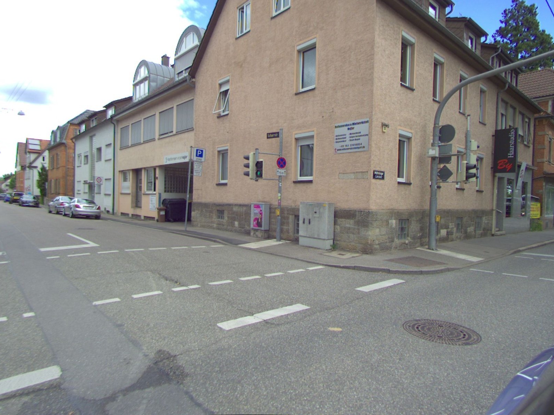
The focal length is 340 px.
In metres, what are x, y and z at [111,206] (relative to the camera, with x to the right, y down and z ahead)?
(-13.37, -0.09, 26.89)

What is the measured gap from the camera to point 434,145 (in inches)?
456

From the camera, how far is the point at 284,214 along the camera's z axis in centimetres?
1252

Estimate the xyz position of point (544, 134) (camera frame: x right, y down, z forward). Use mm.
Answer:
(18712, -4939, 25493)

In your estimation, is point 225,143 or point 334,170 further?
point 225,143

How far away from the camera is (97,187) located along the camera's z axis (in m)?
30.4

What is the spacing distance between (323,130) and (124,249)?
7.00 m

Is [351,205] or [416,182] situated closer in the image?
[351,205]

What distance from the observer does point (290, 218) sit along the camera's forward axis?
12.3 m

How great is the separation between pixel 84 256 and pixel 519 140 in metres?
22.5

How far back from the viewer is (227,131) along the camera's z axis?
15.0 m

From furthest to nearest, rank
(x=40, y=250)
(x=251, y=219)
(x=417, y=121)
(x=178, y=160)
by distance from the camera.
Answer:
1. (x=178, y=160)
2. (x=251, y=219)
3. (x=417, y=121)
4. (x=40, y=250)

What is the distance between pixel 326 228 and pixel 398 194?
2589 millimetres

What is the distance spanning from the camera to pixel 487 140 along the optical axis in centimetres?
1645

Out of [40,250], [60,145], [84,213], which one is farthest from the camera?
[60,145]

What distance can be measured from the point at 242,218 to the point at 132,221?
981cm

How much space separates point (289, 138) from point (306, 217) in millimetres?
2973

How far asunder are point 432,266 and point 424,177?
4665mm

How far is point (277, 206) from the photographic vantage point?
502 inches

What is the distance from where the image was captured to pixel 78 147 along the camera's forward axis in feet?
115

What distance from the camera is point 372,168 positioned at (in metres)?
10.1

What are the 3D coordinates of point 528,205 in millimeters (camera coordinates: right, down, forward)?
(15518, -133, 22503)

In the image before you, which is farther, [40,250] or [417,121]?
[417,121]
